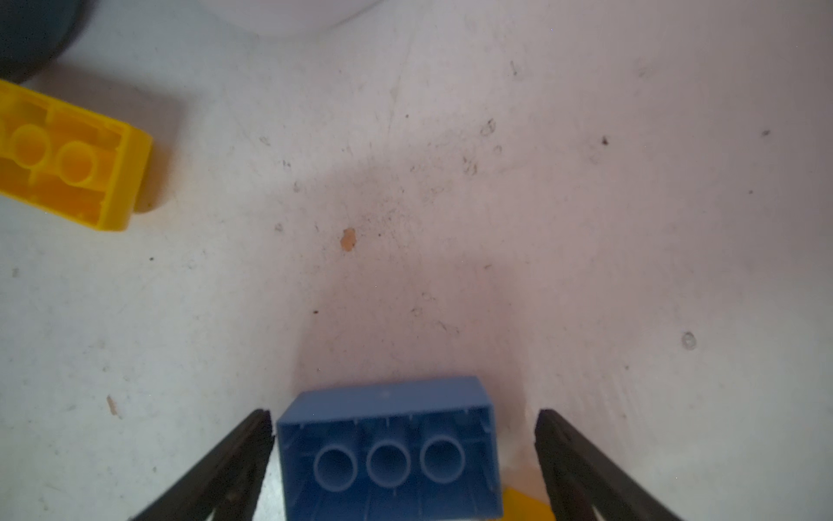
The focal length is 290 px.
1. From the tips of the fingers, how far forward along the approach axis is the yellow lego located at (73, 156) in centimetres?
3.4
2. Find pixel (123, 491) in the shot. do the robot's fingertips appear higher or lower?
higher
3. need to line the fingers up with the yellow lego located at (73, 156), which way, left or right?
left
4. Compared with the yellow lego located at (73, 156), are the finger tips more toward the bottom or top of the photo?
bottom
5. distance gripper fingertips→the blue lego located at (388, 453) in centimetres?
0.8
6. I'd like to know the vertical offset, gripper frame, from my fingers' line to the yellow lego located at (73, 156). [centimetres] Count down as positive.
-7.4
